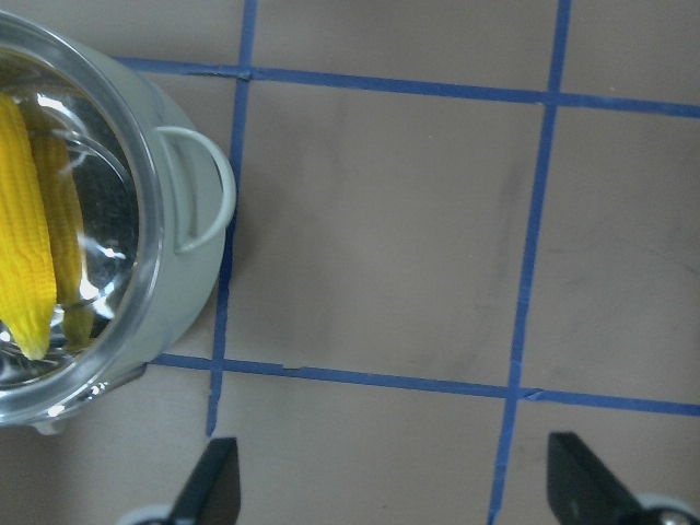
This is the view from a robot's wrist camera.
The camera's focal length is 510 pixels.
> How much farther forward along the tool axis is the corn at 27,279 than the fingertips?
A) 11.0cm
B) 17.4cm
B) 17.4cm
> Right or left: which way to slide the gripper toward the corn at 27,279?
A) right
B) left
B) left
